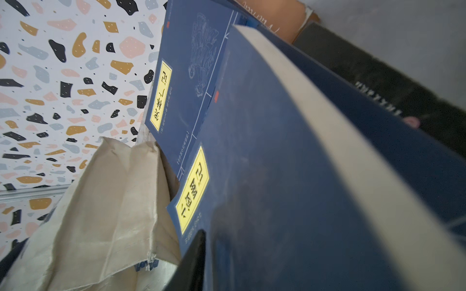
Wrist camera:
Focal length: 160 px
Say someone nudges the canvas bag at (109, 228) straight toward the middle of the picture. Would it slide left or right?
right

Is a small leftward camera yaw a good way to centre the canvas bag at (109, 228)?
yes

